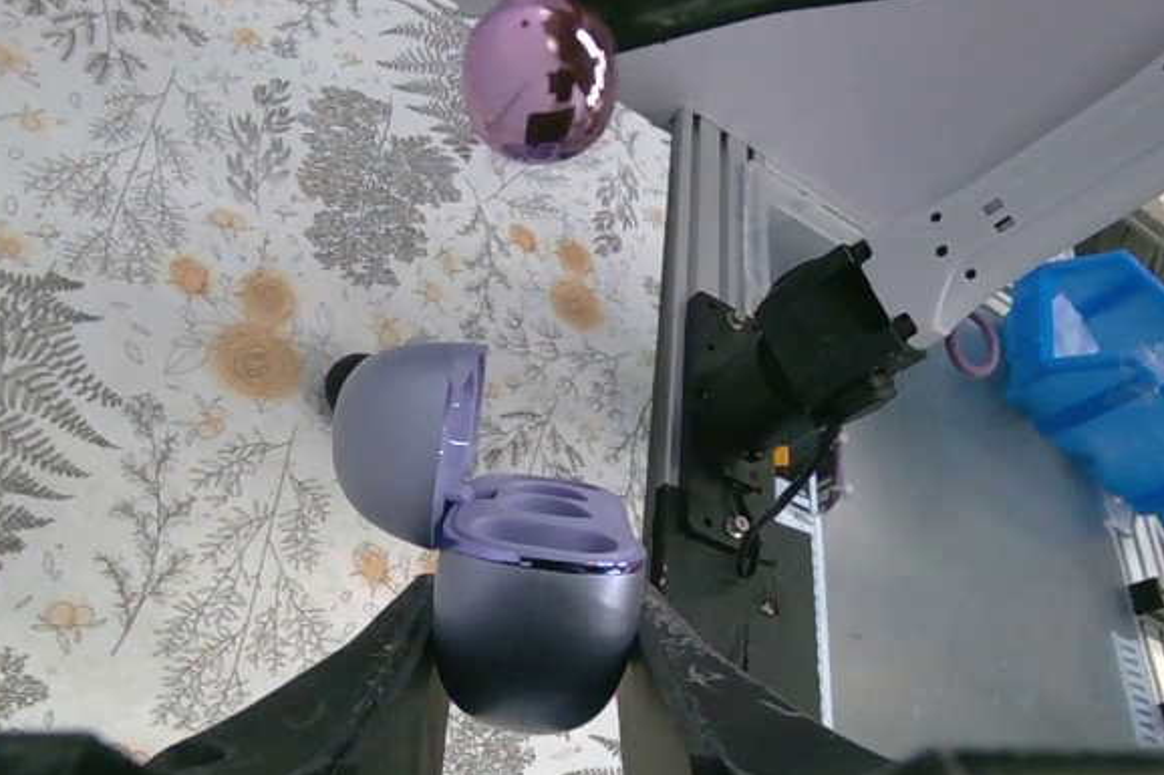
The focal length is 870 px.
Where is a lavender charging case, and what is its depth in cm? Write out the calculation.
Position in the image: (530, 534)
Edges: (404, 345), (595, 716)
Apparent size = √((595 - 404)² + (716 - 345)²) = 417 px
Real size ≈ 5.4 cm
Depth = focal length · real size / apparent size = 870 · 5.4 / 417 = 11.3 cm
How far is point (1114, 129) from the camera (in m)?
0.396
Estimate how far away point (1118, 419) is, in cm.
76.3
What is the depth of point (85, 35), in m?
0.464
